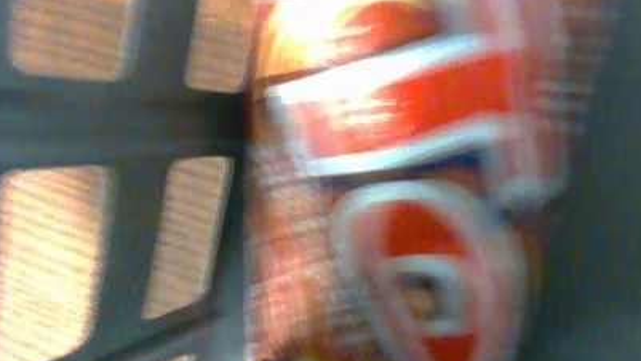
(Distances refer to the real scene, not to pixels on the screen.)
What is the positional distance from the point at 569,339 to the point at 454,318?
0.036m

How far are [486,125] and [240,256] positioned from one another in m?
0.056

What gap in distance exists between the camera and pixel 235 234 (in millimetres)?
96

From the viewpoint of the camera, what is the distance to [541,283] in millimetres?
83

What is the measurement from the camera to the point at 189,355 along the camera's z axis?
3.82 inches

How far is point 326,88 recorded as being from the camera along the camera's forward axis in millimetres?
63

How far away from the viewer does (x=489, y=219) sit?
5.9cm

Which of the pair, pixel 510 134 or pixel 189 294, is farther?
pixel 189 294

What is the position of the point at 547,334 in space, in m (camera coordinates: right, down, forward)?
(0.039, 0.026, 0.084)

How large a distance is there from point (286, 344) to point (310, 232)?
0.053 feet

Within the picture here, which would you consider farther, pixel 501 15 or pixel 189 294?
pixel 189 294

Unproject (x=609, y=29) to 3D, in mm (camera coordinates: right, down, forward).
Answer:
(43, -23, 75)

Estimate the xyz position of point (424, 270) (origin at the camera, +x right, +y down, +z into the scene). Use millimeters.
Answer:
(12, 11, 60)

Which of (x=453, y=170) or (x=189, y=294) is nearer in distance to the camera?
(x=453, y=170)

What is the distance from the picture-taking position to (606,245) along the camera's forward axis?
78 millimetres

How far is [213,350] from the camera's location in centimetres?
10.0

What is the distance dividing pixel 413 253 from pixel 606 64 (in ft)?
0.146

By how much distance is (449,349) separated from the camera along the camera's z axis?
6.1cm

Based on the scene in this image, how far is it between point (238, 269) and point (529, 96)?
0.202ft

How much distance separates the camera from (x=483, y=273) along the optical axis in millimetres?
59
